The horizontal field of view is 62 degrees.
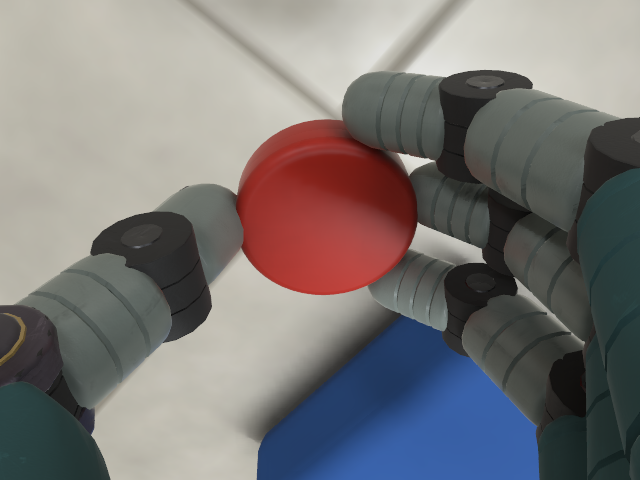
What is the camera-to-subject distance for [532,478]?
0.52 metres

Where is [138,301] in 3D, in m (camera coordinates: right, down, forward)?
(-0.051, 0.017, 0.148)

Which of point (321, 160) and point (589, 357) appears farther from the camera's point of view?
point (321, 160)

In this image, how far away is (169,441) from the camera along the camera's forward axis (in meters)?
0.65

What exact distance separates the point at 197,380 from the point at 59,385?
19.17 inches

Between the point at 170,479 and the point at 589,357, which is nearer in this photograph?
the point at 589,357

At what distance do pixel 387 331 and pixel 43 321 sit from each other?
0.43m

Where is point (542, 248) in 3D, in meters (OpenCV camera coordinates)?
(0.064, 0.002, 0.152)

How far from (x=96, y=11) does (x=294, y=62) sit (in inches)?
5.72

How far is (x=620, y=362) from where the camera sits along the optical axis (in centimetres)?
7.7

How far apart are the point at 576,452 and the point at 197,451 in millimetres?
613

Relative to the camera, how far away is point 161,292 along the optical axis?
0.15m

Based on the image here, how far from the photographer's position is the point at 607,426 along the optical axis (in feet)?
0.34

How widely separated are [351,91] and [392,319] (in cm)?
41.5

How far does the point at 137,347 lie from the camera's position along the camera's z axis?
14.8cm

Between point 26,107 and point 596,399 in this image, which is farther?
point 26,107

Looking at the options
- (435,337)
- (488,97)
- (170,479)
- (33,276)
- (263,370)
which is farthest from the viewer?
(170,479)

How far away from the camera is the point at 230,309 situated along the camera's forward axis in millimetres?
540

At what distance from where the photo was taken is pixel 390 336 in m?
0.53

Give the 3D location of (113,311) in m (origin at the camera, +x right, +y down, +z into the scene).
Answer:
(-0.055, 0.019, 0.142)

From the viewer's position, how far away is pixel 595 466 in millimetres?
102

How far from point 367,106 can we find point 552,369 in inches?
3.79

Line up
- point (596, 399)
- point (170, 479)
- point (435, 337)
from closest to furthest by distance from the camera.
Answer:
point (596, 399)
point (435, 337)
point (170, 479)
